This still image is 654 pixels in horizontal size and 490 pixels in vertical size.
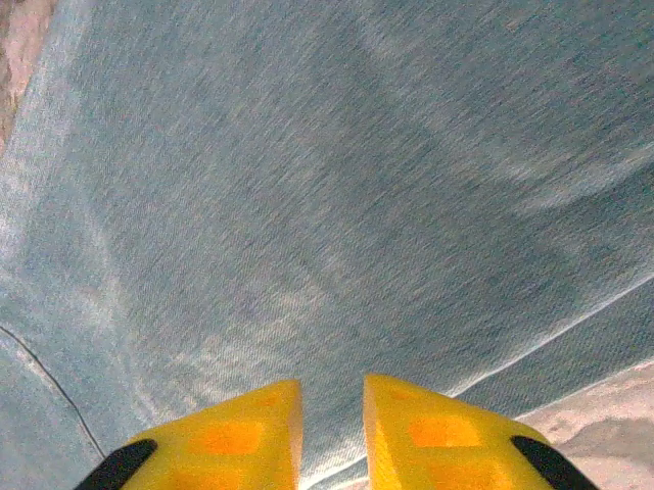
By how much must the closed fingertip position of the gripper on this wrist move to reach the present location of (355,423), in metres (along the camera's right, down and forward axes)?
(0.010, 0.037, 0.069)

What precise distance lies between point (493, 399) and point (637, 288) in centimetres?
5.6

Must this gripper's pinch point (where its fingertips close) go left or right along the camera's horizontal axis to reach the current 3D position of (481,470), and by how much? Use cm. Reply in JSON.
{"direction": "right", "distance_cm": 2.2}

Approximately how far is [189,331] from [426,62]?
15.5 cm

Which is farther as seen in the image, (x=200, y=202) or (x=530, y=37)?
(x=200, y=202)

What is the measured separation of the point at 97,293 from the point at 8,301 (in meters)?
0.10

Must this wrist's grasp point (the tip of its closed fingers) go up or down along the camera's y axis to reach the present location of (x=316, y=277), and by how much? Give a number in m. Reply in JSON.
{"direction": "up", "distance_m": 0.023}

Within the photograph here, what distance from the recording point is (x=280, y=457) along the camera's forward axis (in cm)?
6.2

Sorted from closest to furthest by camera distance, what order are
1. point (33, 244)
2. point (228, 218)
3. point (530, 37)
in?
1. point (530, 37)
2. point (228, 218)
3. point (33, 244)

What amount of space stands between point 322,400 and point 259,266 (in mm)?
62

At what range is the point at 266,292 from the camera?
16.4cm

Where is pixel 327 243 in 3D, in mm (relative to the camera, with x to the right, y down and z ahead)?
(0, -1, 145)

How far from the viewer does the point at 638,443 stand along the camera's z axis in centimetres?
11.7

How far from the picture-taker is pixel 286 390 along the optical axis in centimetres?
8.3

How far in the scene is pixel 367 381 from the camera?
3.44 inches

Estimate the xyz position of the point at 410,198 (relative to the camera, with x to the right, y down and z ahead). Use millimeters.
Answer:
(26, -15, 127)

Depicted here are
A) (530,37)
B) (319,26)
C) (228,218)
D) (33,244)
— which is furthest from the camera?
(33,244)

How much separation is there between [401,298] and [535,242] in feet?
0.15

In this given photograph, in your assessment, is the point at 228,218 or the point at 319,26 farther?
the point at 228,218

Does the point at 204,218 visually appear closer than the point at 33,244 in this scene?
Yes

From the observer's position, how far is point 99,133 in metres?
0.18

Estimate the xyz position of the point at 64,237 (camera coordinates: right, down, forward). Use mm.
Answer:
(-144, -4, 216)

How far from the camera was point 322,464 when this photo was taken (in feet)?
0.58

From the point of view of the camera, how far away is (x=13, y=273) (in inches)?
9.90

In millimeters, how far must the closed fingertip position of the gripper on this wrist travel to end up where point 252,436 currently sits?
27

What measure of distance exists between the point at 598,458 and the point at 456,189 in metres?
0.10

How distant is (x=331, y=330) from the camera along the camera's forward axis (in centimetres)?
15.5
